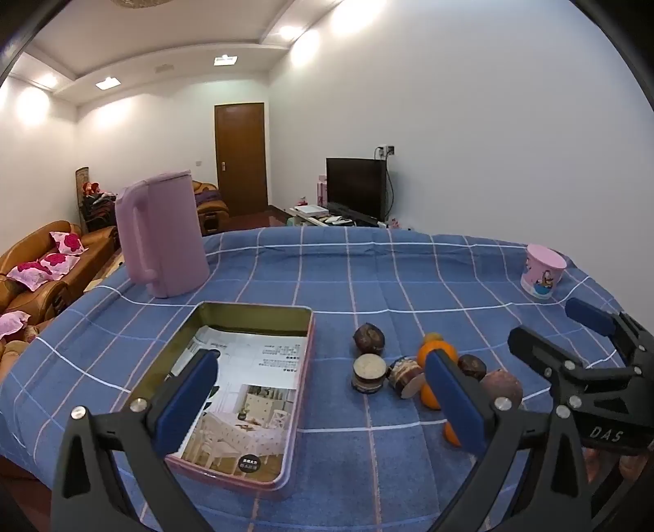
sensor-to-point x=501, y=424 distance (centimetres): 5
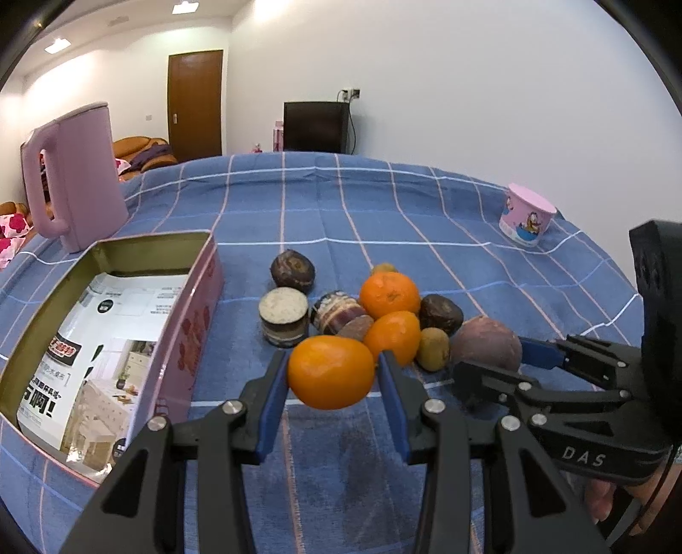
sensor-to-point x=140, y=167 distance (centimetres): 221
